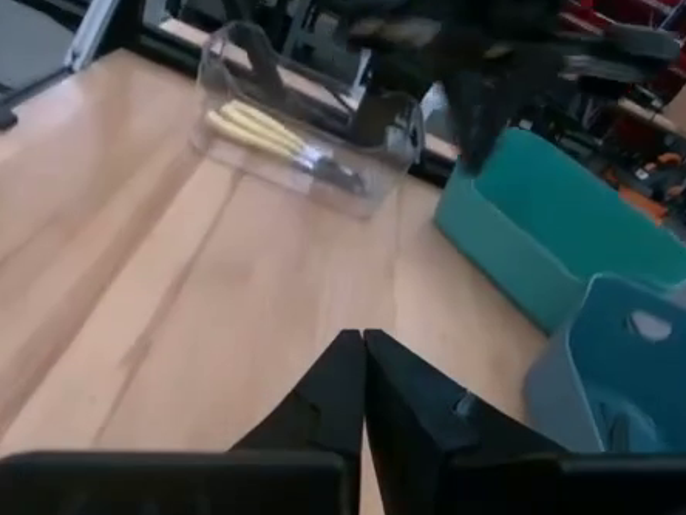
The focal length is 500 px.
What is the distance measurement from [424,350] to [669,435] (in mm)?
251

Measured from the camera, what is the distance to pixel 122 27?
618mm

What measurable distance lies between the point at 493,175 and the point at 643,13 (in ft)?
11.79

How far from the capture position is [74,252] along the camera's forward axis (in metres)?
0.37

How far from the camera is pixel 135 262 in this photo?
385mm

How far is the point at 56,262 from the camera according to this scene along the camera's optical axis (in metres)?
0.35

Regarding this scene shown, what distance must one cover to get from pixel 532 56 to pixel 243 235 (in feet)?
0.93

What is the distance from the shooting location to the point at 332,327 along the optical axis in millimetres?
426

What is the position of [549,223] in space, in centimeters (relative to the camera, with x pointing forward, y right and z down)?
(67.9, 27.1, -4.5)

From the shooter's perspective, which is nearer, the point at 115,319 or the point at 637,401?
the point at 115,319

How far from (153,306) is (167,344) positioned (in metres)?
0.03

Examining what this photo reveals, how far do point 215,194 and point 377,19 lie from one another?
259 millimetres

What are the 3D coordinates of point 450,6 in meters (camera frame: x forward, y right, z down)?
(0.289, 0.060, -0.143)

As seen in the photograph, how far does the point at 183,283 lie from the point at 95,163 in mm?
162

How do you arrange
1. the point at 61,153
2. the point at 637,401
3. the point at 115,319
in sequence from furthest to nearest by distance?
the point at 637,401
the point at 61,153
the point at 115,319

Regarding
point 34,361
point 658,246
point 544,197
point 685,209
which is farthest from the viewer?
point 685,209

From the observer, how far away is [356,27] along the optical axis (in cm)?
30.1

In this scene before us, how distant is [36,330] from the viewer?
1.007 feet

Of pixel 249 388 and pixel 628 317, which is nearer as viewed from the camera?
pixel 249 388

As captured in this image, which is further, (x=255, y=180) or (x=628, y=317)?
(x=255, y=180)

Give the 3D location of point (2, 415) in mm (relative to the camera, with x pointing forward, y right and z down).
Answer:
(262, -189, 87)

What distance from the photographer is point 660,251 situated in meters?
0.58

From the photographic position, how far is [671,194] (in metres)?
3.10
